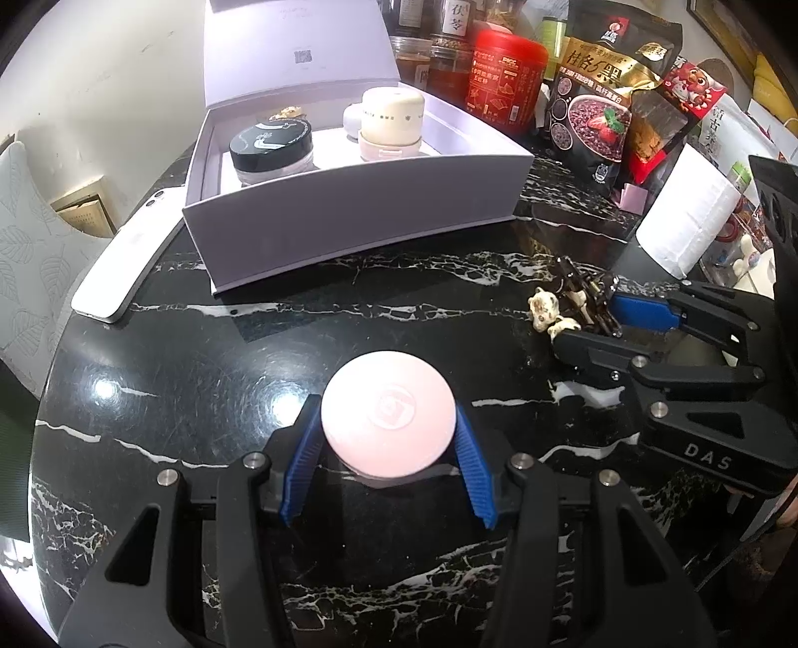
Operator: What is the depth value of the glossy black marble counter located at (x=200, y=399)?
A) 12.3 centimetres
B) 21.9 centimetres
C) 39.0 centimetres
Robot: A
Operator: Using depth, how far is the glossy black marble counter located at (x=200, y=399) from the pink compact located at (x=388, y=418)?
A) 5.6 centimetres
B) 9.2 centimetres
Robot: B
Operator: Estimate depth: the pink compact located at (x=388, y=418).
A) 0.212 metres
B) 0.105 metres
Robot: B
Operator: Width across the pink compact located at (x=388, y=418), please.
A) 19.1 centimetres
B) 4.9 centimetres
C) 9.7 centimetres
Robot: B
